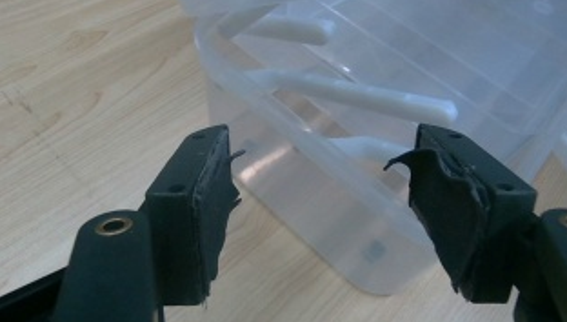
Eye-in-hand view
the spot at pixel (240, 317) vs the spot at pixel (188, 108) closest = The spot at pixel (240, 317)
the spot at pixel (188, 195) camera depth = 7.9 cm
depth reading for the spot at pixel (204, 271) = 8.5 cm
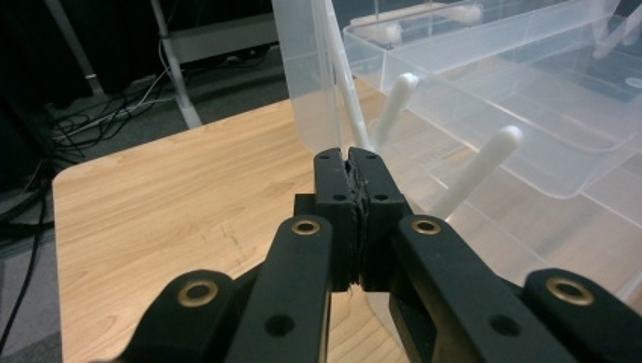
the spot at pixel (118, 82) vs the spot at pixel (373, 206) closest = The spot at pixel (373, 206)
the spot at pixel (179, 253) camera depth = 33.0 cm
depth reading for the spot at pixel (191, 70) = 204.0 cm
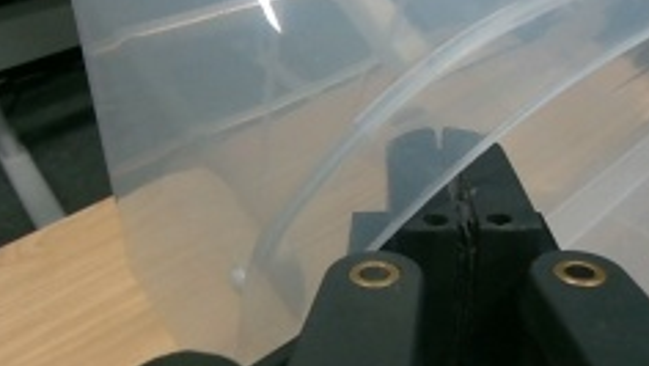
the spot at pixel (64, 180) vs the spot at pixel (413, 334) closest = The spot at pixel (413, 334)
the spot at pixel (103, 216) camera depth = 48.9 cm
depth reading for the spot at pixel (111, 304) = 41.6 cm
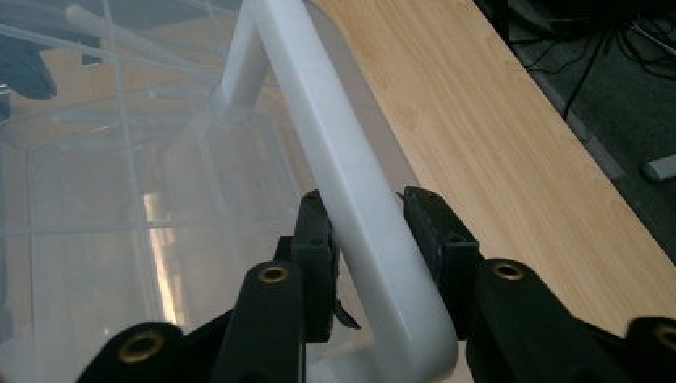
the spot at pixel (605, 317) vs the white handle at (351, 207) closest = The white handle at (351, 207)
the spot at pixel (453, 257) camera depth = 7.7 cm
depth reading for the spot at pixel (532, 25) = 138.9 cm
